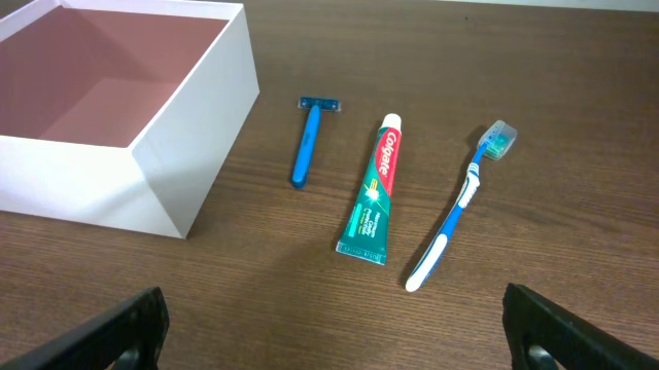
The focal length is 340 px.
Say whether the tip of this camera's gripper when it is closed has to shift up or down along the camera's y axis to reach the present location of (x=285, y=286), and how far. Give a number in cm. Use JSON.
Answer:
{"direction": "down", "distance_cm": 3.4}

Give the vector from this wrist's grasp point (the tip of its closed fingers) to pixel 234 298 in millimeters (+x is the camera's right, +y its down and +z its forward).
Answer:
(-60, 41, 123)

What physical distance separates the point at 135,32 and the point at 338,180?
0.256 meters

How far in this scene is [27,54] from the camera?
29.8cm

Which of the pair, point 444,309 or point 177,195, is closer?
point 444,309

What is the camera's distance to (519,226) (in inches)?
9.88

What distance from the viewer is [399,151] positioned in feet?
1.000

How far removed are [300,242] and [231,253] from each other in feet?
0.164

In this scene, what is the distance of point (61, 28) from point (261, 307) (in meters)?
0.338

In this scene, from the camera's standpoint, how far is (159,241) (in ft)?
0.809

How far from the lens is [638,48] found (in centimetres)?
41.8

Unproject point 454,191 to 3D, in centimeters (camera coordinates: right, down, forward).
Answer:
(10.5, 0.7, 27.4)

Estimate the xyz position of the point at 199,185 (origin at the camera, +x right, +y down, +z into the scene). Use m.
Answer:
(-0.099, 0.001, 0.260)

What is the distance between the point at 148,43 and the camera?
1.116 feet

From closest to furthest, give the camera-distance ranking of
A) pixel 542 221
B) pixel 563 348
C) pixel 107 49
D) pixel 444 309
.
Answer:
pixel 563 348 → pixel 444 309 → pixel 542 221 → pixel 107 49

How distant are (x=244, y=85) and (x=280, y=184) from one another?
0.112 metres

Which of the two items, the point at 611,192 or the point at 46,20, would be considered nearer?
the point at 611,192

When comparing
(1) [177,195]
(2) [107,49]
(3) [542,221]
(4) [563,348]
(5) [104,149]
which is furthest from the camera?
(2) [107,49]

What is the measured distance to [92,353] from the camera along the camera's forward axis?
0.067 metres

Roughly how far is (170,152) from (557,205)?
0.291m

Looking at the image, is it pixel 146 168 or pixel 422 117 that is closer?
pixel 146 168

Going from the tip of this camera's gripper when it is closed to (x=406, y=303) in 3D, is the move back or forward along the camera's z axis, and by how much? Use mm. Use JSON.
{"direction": "forward", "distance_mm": 120}

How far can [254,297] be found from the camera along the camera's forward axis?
0.717 feet

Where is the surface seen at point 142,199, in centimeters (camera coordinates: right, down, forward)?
(-11.8, 1.0, 21.4)

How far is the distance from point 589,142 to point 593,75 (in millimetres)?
128

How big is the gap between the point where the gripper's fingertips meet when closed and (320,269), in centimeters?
13.8

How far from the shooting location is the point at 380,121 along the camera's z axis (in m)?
0.332
